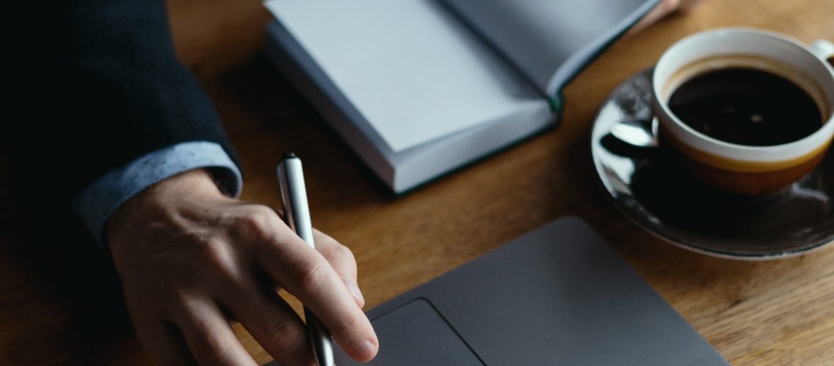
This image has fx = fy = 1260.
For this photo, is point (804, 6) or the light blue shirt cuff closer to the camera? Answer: The light blue shirt cuff.
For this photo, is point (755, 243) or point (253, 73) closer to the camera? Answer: Point (755, 243).
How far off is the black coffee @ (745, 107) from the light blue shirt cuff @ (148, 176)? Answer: 12.0 inches.
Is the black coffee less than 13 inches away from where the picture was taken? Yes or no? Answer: No.
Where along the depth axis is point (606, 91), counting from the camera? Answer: 28.2 inches.
